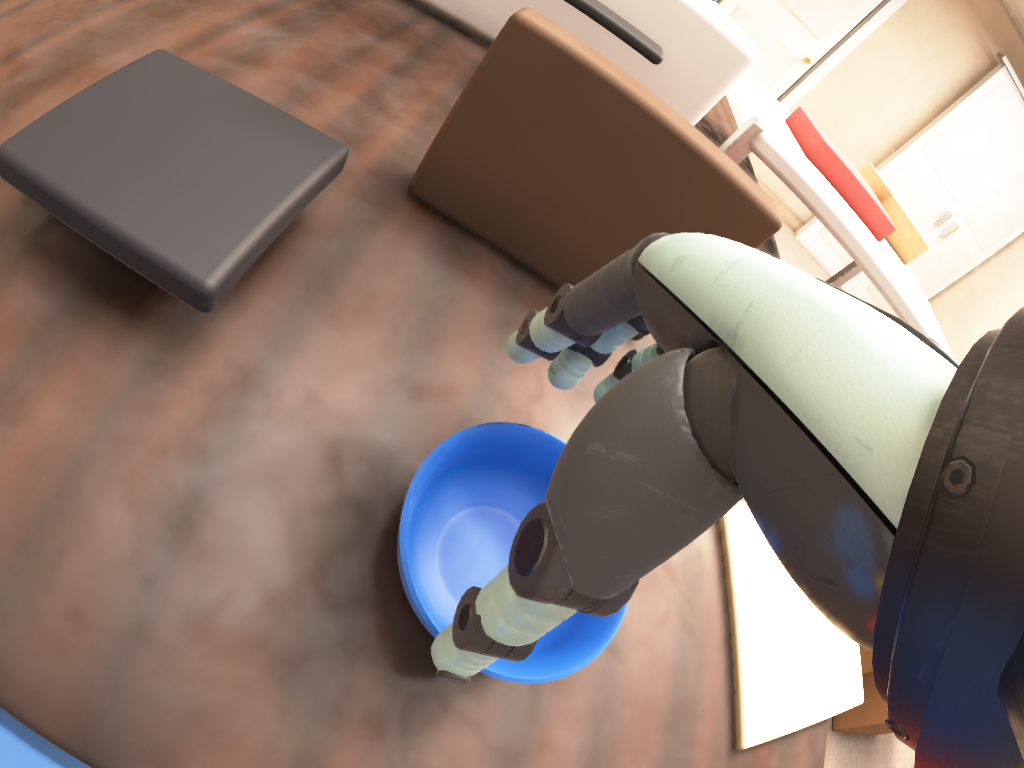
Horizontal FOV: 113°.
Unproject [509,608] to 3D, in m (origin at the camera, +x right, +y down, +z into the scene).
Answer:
(-0.001, 0.049, 0.106)

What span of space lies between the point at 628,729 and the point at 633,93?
0.303 meters

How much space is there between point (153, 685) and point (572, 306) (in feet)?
0.611

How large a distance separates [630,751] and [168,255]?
0.282m

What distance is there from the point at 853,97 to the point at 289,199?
4.145 metres

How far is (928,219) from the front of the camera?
3058mm

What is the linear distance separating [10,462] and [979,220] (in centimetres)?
501.4

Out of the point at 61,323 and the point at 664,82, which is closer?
the point at 61,323

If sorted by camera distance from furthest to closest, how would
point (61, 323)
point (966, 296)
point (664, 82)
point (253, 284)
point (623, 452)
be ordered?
point (966, 296) > point (664, 82) > point (253, 284) > point (61, 323) > point (623, 452)

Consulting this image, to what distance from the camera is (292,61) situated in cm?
30.2

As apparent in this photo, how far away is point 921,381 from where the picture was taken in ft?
0.155

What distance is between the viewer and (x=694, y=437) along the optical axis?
0.075 m

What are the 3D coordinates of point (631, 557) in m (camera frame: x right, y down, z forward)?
(0.020, 0.030, 0.084)

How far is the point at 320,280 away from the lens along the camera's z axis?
23.4cm

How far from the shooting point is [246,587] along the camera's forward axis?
0.157 metres

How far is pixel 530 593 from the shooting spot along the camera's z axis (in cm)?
9.4

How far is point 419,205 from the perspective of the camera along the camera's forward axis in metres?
0.295

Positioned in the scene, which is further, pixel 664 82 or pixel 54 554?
pixel 664 82

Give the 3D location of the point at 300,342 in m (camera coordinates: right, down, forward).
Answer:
(-0.093, -0.018, 0.214)

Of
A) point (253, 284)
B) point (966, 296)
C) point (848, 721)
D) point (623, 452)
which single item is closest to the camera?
point (623, 452)

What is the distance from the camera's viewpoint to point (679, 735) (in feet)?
0.703

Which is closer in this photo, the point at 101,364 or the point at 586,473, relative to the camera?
the point at 586,473

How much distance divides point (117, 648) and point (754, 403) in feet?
0.632
